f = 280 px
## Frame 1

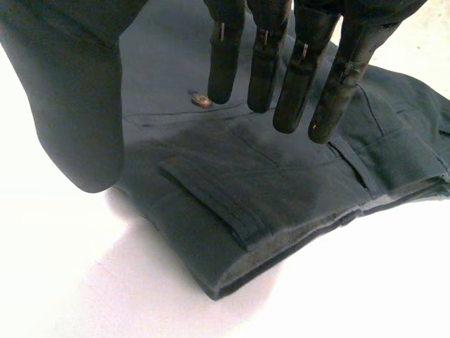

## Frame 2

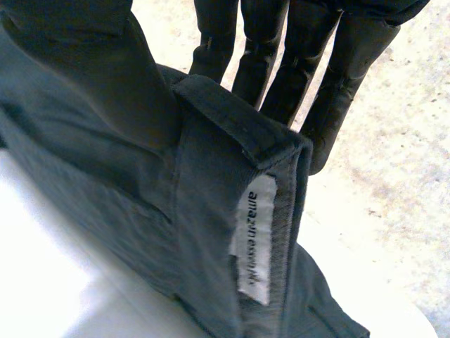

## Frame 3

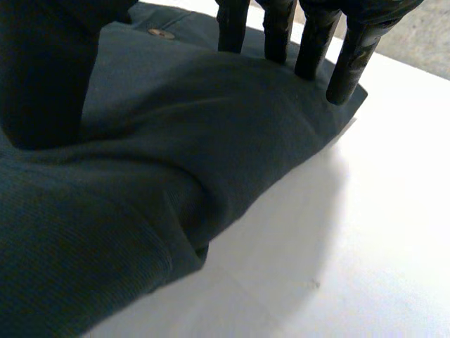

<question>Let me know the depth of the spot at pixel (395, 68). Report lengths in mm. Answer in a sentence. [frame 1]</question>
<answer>The spot at pixel (395, 68) sits about 611 mm away.</answer>
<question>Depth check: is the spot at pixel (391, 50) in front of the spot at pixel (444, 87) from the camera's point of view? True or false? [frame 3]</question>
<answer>False.</answer>
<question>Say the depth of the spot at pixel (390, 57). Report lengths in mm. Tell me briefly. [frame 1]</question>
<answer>Looks like 606 mm.</answer>
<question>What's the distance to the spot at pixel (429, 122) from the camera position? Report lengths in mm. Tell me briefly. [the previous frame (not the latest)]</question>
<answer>About 582 mm from the camera.</answer>
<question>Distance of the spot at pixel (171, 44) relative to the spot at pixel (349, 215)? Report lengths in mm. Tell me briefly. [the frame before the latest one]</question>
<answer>approx 674 mm</answer>
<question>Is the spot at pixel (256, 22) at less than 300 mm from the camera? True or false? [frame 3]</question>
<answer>False.</answer>
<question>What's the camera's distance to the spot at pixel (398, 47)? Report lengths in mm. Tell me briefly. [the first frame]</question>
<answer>593 mm, roughly.</answer>
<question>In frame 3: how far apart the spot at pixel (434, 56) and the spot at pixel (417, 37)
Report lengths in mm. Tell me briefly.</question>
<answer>About 42 mm.</answer>
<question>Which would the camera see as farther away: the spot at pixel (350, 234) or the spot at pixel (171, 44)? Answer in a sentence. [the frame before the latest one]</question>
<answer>The spot at pixel (171, 44) is deeper.</answer>
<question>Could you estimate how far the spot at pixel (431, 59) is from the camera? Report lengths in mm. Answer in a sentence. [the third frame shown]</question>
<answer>That's 462 mm.</answer>
